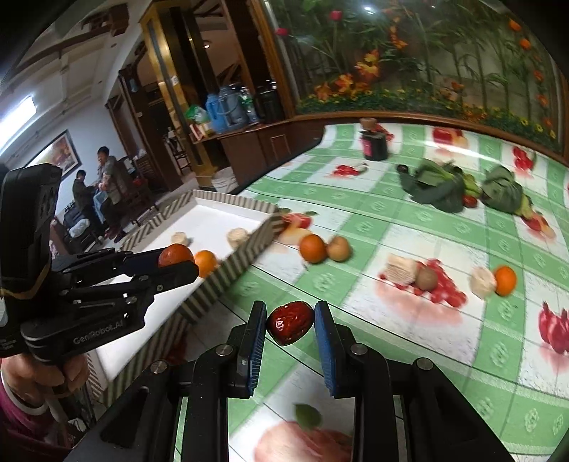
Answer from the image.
In this image, the depth of the tray at (228, 274) is roughly 9in.
Of the green checked tablecloth at (373, 217) and the surface at (284, 390), the one in front from the camera's view is the surface at (284, 390).
From where the picture was taken, the red date at (290, 326) is about 4in away.
The range from the camera to the surface at (425, 345) is 6in.
